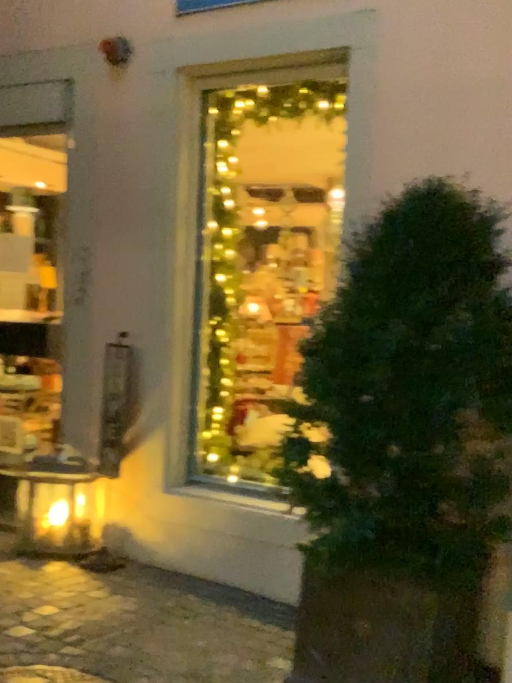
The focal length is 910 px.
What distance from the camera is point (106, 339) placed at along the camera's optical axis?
4658 millimetres

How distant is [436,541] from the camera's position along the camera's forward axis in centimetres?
276

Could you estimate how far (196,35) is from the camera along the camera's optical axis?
14.3ft

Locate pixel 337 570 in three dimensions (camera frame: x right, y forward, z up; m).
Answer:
(0.27, 3.01, -0.76)

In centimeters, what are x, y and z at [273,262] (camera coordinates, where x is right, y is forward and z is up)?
(9, 444, 38)

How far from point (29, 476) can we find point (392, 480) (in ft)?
8.48

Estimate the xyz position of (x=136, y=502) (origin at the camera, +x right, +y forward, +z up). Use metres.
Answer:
(-0.60, 4.61, -0.81)

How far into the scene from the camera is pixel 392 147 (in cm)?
380

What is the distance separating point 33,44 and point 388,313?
2884 millimetres

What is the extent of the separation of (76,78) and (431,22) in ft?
6.30

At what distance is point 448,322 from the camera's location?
2.91 m

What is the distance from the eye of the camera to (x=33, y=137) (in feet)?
15.7

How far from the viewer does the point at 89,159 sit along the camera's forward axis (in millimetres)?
4736

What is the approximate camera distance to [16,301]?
15.9 ft

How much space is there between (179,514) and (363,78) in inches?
87.3

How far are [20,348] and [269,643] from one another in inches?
84.6

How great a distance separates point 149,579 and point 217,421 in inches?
33.3

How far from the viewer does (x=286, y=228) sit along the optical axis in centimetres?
441
